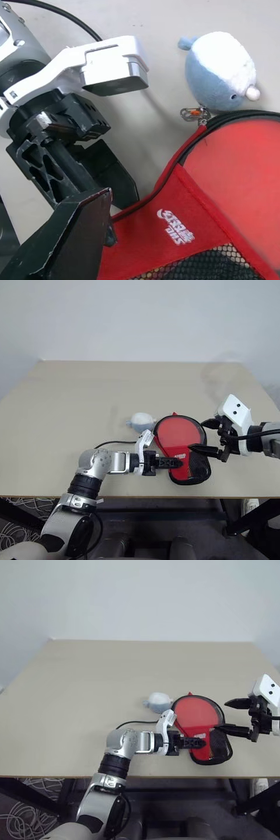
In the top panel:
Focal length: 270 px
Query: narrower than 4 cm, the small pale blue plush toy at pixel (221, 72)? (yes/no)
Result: No.
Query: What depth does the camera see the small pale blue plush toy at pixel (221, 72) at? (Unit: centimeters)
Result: 27.7 cm.
